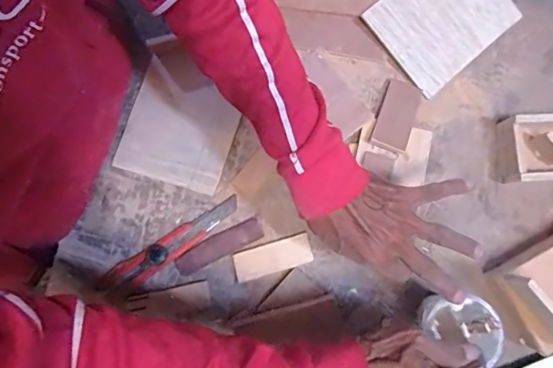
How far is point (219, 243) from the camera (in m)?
0.510
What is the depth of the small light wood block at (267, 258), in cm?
50.5
